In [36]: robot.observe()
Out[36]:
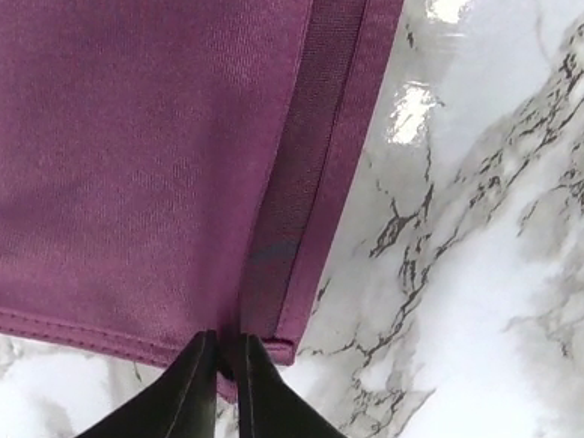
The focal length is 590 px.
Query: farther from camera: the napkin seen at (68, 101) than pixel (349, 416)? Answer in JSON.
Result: {"answer": false}
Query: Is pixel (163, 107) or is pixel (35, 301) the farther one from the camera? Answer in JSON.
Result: {"answer": "pixel (35, 301)"}
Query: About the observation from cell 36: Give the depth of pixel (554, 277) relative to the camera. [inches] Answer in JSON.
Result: {"answer_in": 6.3}
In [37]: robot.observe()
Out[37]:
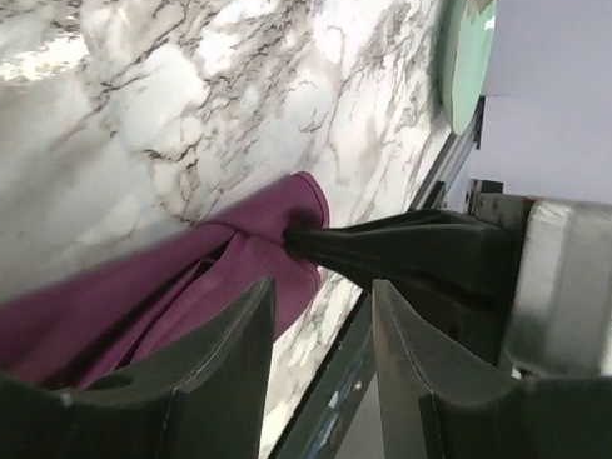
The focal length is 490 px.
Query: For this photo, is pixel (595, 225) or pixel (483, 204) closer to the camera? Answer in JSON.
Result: {"answer": "pixel (595, 225)"}
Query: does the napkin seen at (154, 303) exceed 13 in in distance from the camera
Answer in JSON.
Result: {"answer": false}
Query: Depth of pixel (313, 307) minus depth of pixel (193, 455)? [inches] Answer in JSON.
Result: {"answer_in": 11.2}
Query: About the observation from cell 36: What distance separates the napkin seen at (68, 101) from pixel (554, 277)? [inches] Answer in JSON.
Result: {"answer_in": 5.1}
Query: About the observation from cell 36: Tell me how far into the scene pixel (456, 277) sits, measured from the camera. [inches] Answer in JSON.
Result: {"answer_in": 6.3}
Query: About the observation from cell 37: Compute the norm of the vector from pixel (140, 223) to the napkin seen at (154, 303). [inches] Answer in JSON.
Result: {"answer_in": 1.2}
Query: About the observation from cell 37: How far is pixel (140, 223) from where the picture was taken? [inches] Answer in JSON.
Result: {"answer_in": 7.2}
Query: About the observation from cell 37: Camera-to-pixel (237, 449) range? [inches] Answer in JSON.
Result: {"answer_in": 3.4}
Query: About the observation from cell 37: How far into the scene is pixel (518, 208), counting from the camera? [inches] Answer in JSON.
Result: {"answer_in": 6.2}
